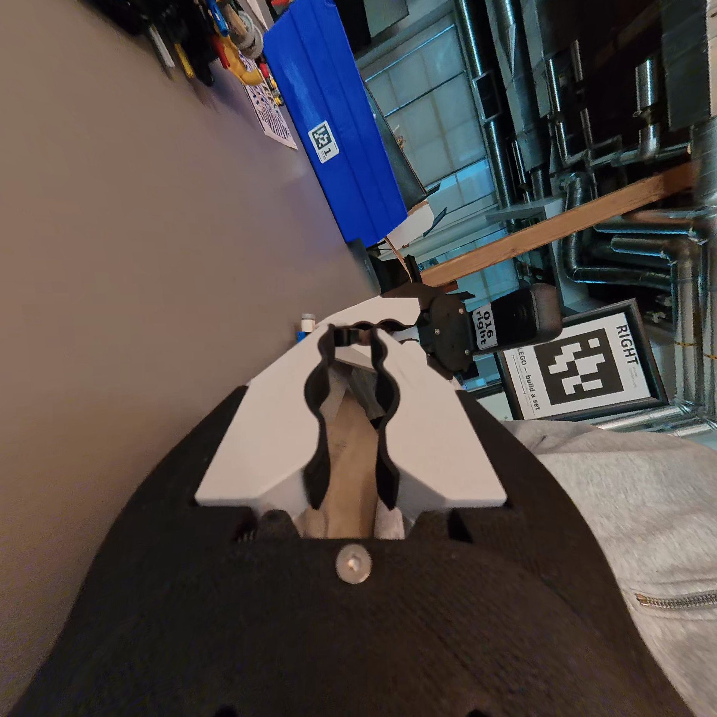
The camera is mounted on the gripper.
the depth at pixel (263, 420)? Somewhere near 83 millimetres.
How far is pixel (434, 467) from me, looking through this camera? Approximately 71 millimetres.
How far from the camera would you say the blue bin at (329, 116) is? Looks like 403 millimetres.
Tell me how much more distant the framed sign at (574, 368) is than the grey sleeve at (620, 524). My estimate is 471 millimetres.
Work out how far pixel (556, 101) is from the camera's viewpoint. Close to 3464 millimetres.
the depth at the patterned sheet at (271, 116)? I'd estimate 326 millimetres.
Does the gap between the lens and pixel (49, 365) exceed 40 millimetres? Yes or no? Yes
